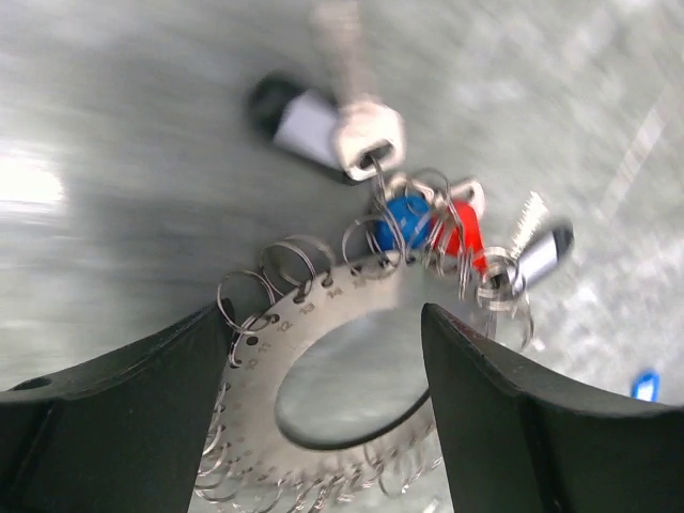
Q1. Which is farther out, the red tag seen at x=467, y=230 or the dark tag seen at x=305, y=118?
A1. red tag

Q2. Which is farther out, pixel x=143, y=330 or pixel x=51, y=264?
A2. pixel x=143, y=330

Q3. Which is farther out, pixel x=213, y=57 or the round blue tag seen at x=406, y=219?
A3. round blue tag seen at x=406, y=219

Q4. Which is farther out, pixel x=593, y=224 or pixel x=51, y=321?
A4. pixel x=593, y=224

